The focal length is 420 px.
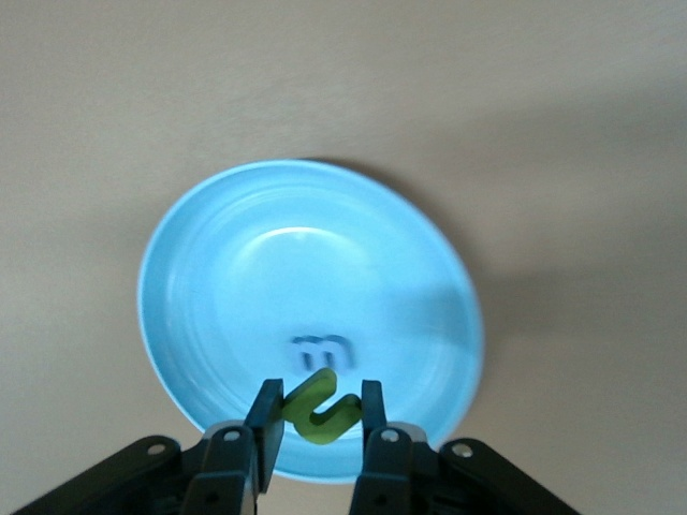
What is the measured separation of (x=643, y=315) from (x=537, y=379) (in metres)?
0.065

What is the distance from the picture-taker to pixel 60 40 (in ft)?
0.780

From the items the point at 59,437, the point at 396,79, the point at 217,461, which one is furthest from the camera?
the point at 59,437

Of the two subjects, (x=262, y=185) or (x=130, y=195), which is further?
(x=130, y=195)

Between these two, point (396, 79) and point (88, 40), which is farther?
point (88, 40)

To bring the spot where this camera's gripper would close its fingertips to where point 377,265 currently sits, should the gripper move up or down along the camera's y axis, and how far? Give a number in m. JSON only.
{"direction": "up", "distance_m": 0.060}

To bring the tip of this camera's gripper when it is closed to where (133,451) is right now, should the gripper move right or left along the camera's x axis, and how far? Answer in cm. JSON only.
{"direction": "left", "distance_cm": 4.6}

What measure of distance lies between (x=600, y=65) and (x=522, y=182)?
61 mm

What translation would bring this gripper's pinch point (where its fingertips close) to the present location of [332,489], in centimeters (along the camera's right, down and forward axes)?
(0.0, 10.1, 13.2)

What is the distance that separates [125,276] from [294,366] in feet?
0.429

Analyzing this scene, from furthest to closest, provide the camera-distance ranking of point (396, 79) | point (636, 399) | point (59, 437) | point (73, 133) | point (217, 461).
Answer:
point (59, 437) > point (73, 133) > point (636, 399) > point (396, 79) > point (217, 461)

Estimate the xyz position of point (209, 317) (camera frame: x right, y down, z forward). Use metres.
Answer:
(-0.088, 0.035, 0.266)

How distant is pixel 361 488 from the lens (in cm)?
8.8

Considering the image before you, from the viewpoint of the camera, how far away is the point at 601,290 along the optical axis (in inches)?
8.56

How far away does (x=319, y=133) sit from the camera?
224mm

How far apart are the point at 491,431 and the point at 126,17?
1.048 ft

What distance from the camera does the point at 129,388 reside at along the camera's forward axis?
1.007 feet

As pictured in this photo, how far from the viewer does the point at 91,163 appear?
0.258 metres

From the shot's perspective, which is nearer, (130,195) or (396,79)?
(396,79)

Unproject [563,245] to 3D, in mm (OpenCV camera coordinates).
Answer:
(112, -9, 215)

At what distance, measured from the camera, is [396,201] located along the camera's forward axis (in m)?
0.197

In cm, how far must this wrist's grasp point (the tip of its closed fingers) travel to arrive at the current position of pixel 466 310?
9.3

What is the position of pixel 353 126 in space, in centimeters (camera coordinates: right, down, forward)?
(0.4, -7.2, 21.9)

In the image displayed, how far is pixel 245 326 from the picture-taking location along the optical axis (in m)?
0.264

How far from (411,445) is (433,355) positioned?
0.126 metres

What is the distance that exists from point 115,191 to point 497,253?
0.764ft

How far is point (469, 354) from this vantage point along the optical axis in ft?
0.712
